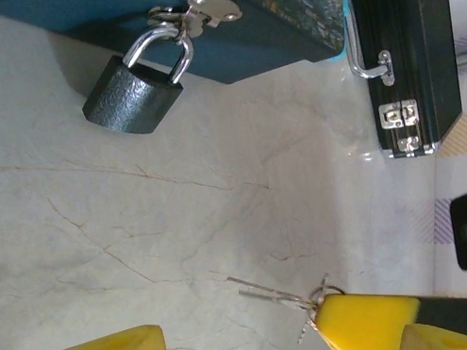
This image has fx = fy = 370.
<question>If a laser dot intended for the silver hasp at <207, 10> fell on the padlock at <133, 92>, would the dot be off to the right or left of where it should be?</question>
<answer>left</answer>
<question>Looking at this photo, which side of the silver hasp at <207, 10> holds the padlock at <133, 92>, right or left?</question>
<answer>left</answer>
